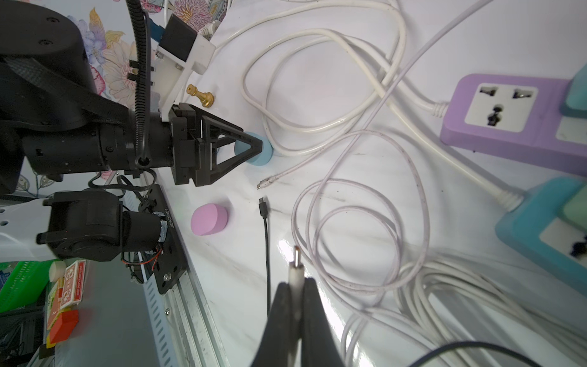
From the camera's point of view, is the spot at pixel [293, 155] more than 60 centimeters away? No
Could you estimate how far the spot at pixel [99, 220] is from the camera, in cm? Just the number. 28.5
How far off is the spot at pixel [35, 109] from whoever took this picture, in cm? Just the number. 13.6
Is the spot at pixel [402, 65] farther from the camera than the spot at pixel [150, 312], or is it the other way around? spot at pixel [150, 312]
Depth reading at the spot at pixel [102, 316], in cm? Just the number. 44.4
is the spot at pixel [512, 363] closer than 38 centimeters to the camera Yes
